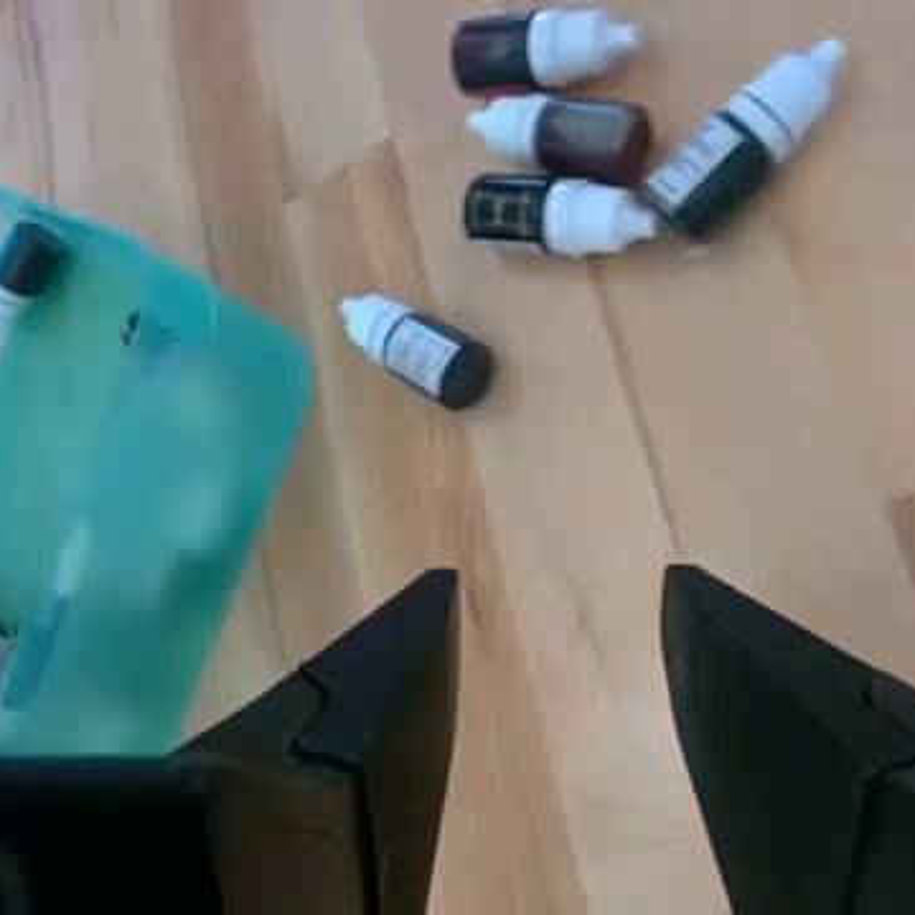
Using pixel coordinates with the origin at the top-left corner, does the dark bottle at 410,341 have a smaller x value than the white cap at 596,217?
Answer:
yes
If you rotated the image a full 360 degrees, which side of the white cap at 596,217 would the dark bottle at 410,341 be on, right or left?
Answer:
left
